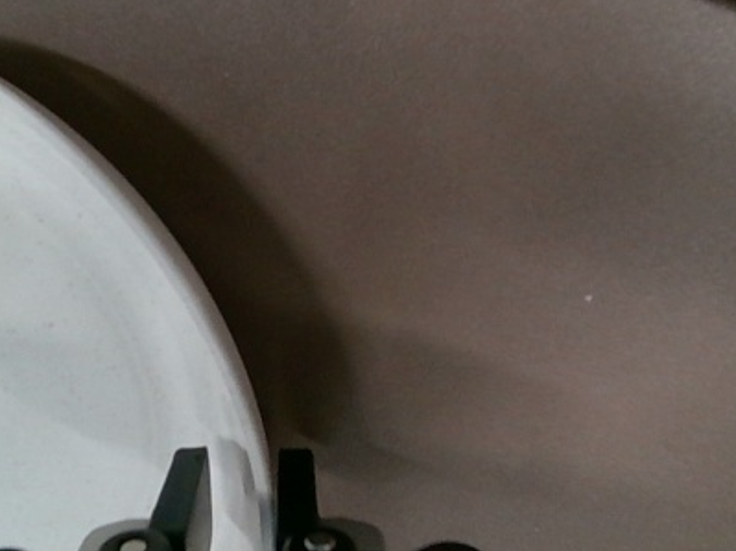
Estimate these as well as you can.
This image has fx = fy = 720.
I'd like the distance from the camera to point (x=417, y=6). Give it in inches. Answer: Its depth is about 4.9 inches.
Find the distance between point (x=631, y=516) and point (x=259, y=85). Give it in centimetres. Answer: Somewhere around 11.5 centimetres.
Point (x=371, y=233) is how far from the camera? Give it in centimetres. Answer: Approximately 14.2 centimetres.
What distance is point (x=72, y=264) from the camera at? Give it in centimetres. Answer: It's roughly 15.3 centimetres from the lens.
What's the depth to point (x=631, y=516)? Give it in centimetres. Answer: Depth: 15.5 centimetres.
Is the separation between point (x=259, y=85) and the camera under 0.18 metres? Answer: Yes
